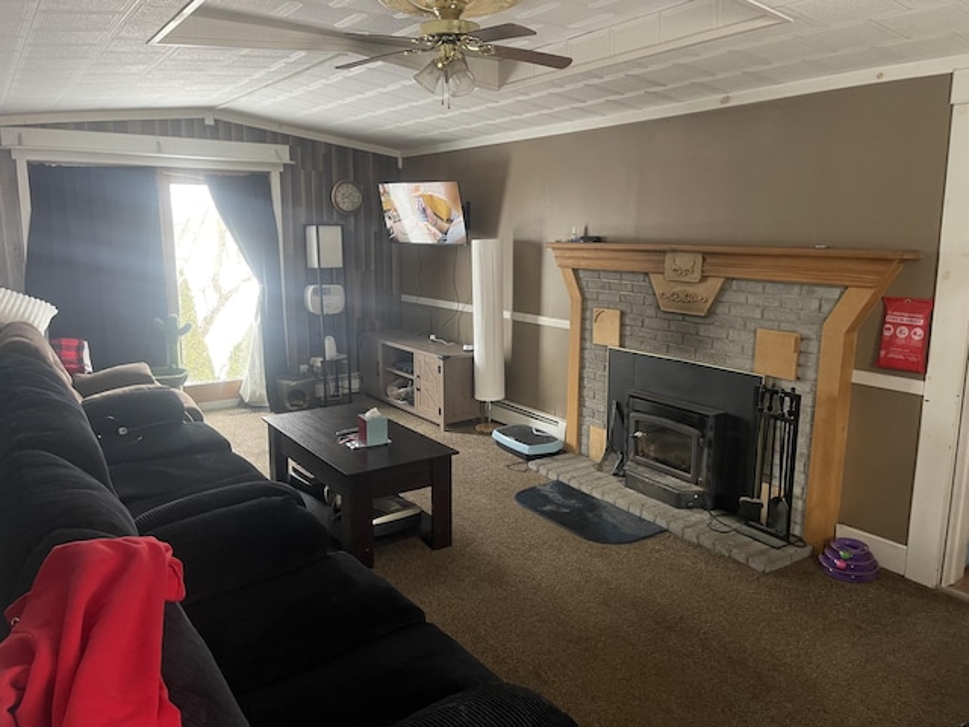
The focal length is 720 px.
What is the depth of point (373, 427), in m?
3.62
